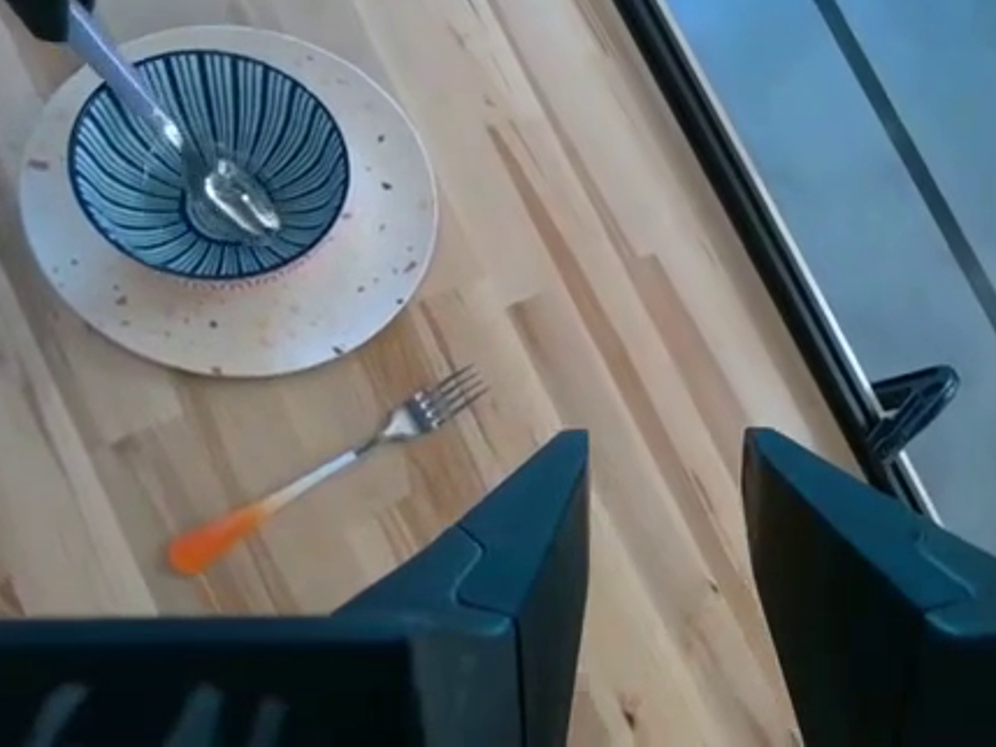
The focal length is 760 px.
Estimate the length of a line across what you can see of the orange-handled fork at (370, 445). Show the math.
Actual size ≈ 18.0 cm
Edges: (171, 565), (479, 380)
Apparent size = sqrt((479 - 171)^2 + (565 - 380)^2) = 359 px
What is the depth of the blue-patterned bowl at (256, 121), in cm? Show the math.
Actual size ≈ 11.3 cm
Edges: (208, 52), (208, 279)
Apparent size = 279 - 52 = 227 px
Depth = focal length * actual size / apparent size = 760 * 11.3 / 227 = 37.8 cm
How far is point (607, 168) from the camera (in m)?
0.52
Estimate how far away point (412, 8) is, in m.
0.49
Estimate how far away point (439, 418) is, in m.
0.43
